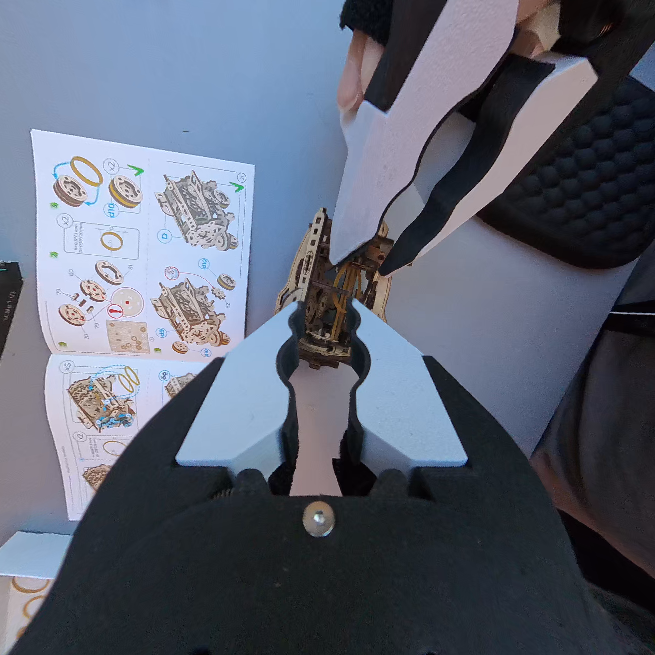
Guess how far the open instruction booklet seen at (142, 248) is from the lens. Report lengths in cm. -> Depth: 19.8 cm.
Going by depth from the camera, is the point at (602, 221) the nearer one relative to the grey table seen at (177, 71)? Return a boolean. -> False
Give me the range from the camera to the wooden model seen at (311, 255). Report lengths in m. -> Around 0.153 m.
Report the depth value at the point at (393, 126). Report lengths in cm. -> I'd estimate 8.6 cm.
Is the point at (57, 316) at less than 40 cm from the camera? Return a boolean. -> True
